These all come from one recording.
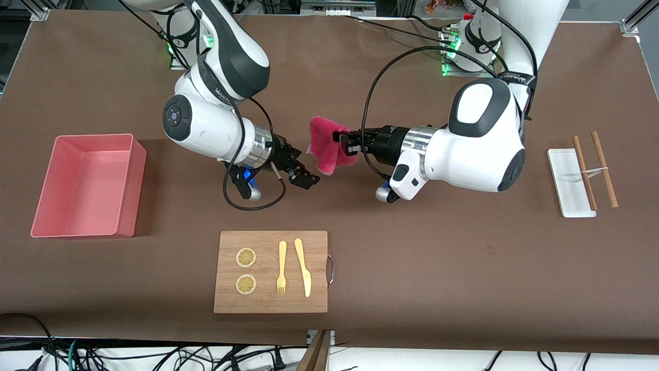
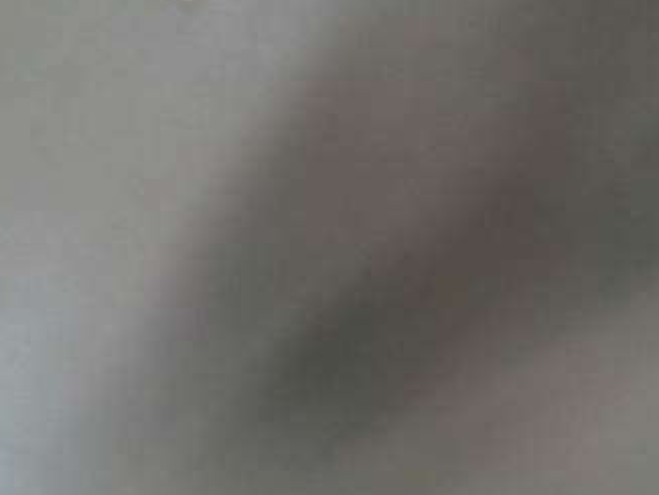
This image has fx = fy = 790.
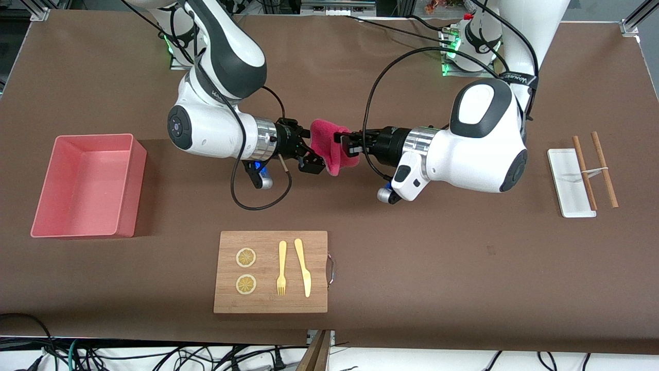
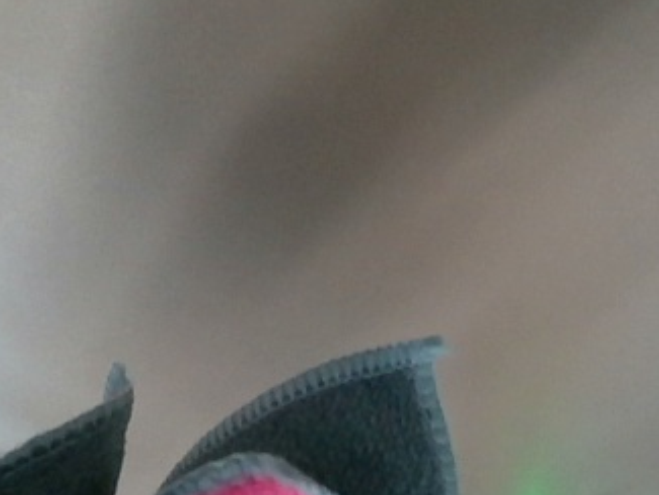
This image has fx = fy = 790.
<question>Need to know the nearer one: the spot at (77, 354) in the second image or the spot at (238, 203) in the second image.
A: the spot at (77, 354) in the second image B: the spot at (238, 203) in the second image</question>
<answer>B</answer>
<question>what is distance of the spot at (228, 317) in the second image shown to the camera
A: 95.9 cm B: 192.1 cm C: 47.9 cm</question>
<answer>C</answer>
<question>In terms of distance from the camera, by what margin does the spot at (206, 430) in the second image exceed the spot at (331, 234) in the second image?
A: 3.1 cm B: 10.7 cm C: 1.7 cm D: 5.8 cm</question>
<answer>B</answer>
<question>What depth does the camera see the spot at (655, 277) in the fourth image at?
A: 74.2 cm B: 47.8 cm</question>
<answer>B</answer>
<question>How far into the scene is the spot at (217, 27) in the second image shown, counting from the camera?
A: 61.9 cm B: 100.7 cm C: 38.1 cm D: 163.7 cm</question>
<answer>C</answer>
